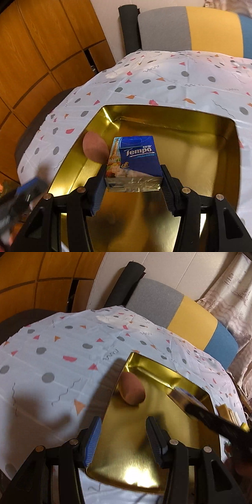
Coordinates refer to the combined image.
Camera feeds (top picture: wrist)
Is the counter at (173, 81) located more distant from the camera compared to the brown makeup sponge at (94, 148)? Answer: yes
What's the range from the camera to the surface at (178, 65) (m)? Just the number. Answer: 0.393
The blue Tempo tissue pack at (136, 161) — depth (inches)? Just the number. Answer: 4.3
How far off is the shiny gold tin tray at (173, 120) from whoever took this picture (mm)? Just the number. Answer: 216
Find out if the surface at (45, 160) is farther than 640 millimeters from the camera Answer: no
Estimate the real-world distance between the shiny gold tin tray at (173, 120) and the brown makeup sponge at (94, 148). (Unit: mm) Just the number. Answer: 156
